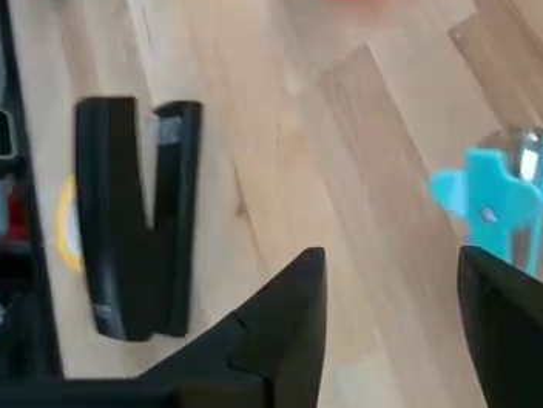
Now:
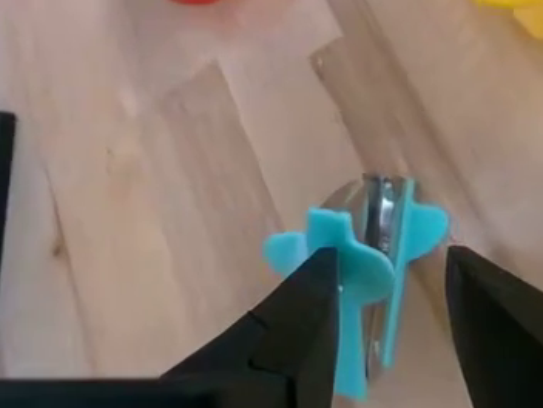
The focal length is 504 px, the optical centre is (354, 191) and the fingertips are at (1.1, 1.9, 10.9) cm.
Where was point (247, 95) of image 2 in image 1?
[394, 69]
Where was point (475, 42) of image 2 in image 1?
out of view
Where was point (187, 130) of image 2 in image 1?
[343, 103]
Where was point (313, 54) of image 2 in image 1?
[452, 30]
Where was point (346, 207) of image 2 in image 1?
[498, 147]
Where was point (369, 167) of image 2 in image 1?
[505, 123]
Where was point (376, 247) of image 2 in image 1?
[524, 182]
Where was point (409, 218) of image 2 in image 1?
out of view
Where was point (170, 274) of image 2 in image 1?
[333, 225]
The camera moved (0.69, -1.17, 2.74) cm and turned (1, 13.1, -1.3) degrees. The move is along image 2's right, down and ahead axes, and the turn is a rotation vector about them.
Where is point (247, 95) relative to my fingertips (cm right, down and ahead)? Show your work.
Match in image 1: (394, 69)
Lens distortion: small
Corrected for the turn = (394, 69) rotated by (-1, -13.1, 1.3) degrees = (281, 77)
Parallax in x = 281 - 247 = 34 px
Pixels from centre = 281 - 354 = -73 px
Depth = (focal length * move right - pixels from centre * move ahead) / parallax = (504 * 0.69 - (-73) * 2.74) / 34 = (347.76 - (-200.02)) / 34 = 547.78 / 34 = 16.1 cm
Right of the camera = (x - centre x) * depth / focal length = (247 - 354) * 16.1 / 504 = -3.4 cm
Down from the camera = (y - centre y) * depth / focal length = (95 - 191) * 16.1 / 504 = -3.1 cm
Offset = (right, down, depth) - fingertips = (-3.4, -3.1, 16.1) - (1.1, 1.9, 10.9) = (-4.5, -5.0, 5.2) cm
Between the fingers? no
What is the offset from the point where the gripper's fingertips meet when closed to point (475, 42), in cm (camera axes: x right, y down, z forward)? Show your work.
Match in image 1: out of view, so can't triangulate
Depth by eye ~ 14.0 cm
Right of the camera = (x - centre x) * depth / focal length = (475 - 354) * 14.0 / 504 = 3.4 cm
Down from the camera = (y - centre y) * depth / focal length = (42 - 191) * 14.0 / 504 = -4.1 cm
Offset = (right, down, depth) - fingertips = (3.4, -4.1, 14.0) - (1.1, 1.9, 10.9) = (2.3, -6.0, 3.1) cm
Between the fingers? no
